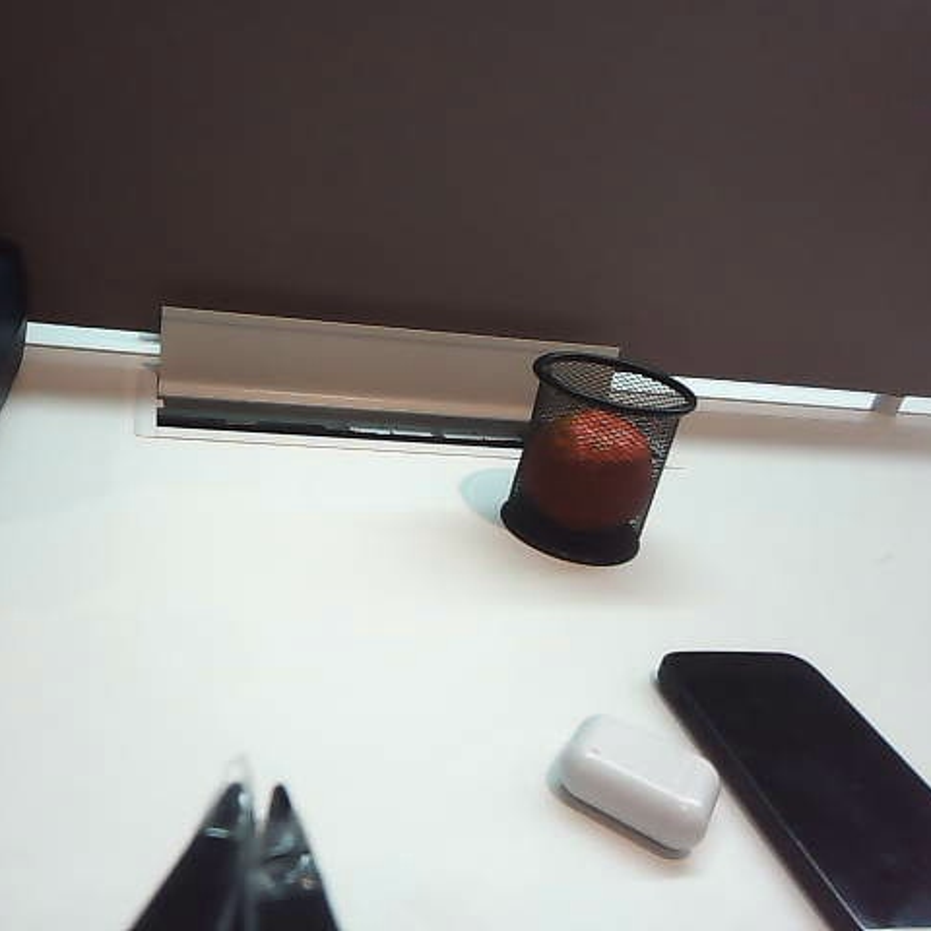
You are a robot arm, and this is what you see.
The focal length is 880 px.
left or right for the phone located at (833, 796)
right
In the approach direction, what's the distance between the fingertips and the phone located at (833, 796)?
approx. 0.174 meters
